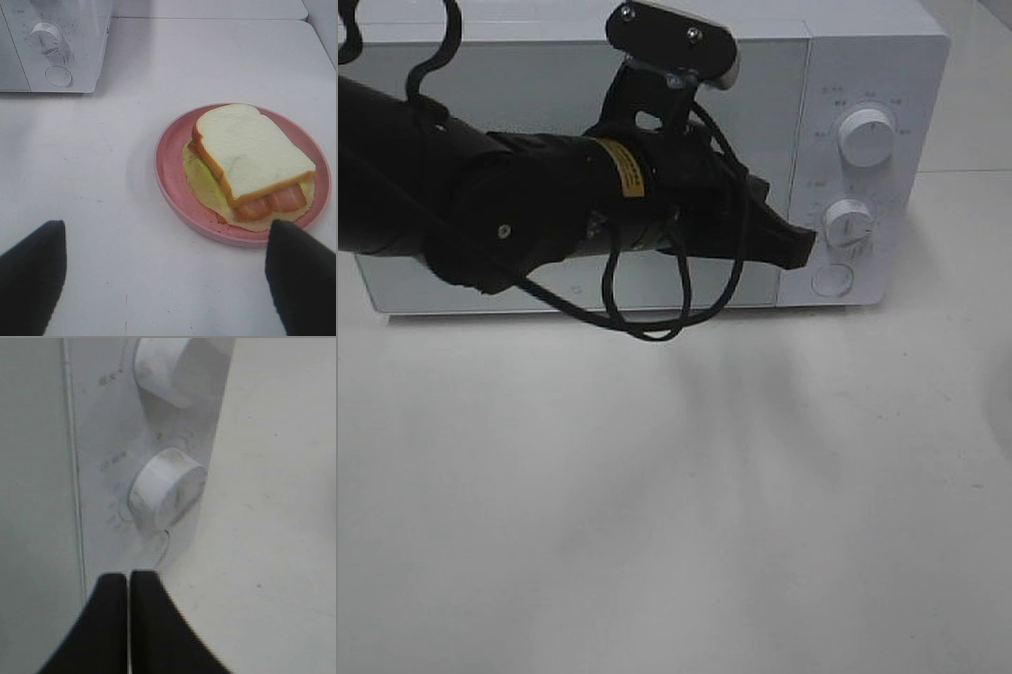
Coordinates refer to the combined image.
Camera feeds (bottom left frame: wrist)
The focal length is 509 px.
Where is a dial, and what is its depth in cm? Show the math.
Location: (167, 491)
Edges: (139, 525), (191, 457)
Apparent span = √((191 - 139)² + (525 - 457)²) = 86 px
Real span ≈ 4.4 cm
Distance from the camera = focal length × real span / apparent span = 509 × 4.4 / 86 = 26.0 cm
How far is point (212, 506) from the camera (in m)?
0.41
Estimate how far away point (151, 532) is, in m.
0.29
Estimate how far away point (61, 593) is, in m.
0.24
